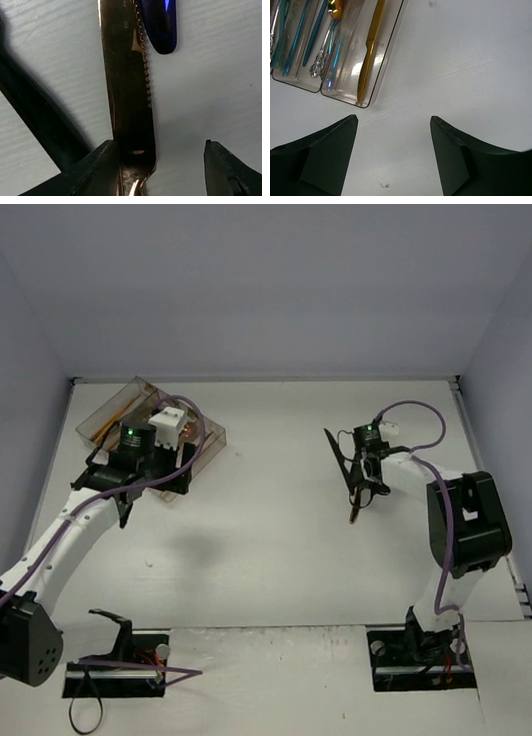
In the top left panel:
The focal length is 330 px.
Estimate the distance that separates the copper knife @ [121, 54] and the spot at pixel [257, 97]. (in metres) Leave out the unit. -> 0.065
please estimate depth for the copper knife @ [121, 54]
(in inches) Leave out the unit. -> 5.6
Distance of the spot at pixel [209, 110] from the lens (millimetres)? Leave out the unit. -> 149
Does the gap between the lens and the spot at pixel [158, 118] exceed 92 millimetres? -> Yes.
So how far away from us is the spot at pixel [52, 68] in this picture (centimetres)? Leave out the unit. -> 14.9
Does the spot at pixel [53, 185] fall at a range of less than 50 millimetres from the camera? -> No.
